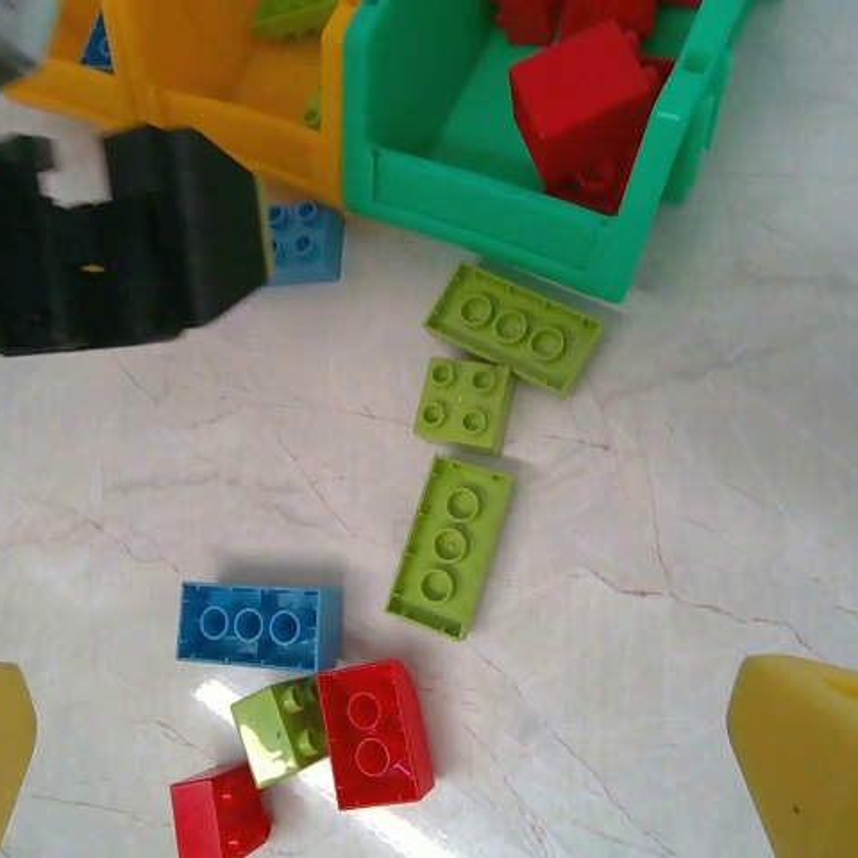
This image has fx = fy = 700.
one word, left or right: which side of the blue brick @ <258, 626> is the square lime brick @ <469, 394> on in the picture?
right
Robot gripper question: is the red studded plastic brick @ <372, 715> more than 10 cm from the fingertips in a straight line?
yep
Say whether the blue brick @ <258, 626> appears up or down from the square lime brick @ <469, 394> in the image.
down
